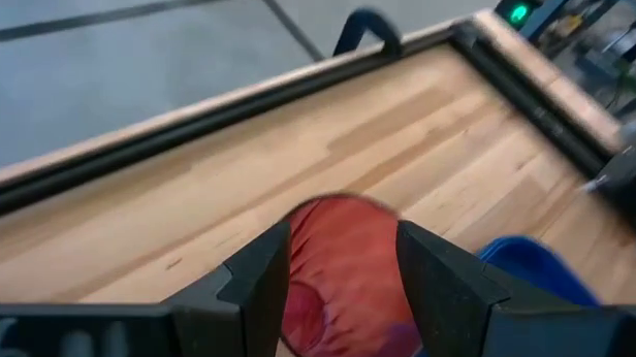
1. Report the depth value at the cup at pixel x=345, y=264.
about 18.0 cm
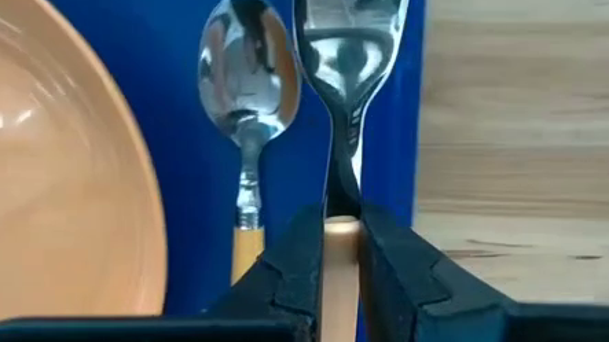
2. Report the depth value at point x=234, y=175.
about 20.6 cm
